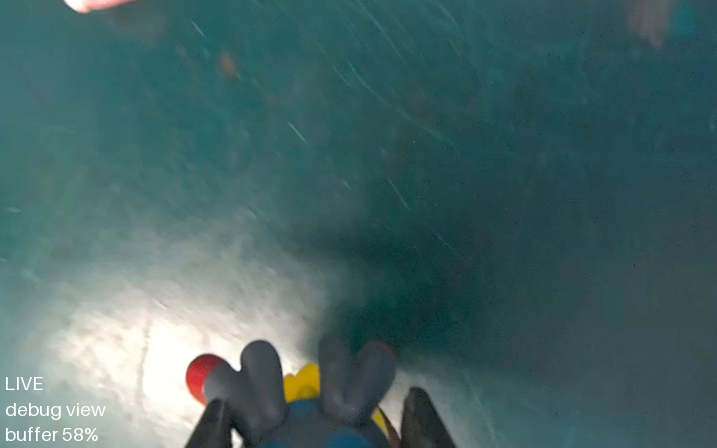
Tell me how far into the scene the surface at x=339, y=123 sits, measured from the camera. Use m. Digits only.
0.155
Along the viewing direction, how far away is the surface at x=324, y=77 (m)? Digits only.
0.154
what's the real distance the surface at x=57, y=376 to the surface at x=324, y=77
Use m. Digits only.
0.144
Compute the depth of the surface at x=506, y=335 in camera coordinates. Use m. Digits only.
0.157
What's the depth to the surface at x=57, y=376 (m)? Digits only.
0.170
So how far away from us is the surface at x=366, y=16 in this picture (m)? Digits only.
0.151
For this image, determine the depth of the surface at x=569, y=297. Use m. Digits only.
0.155
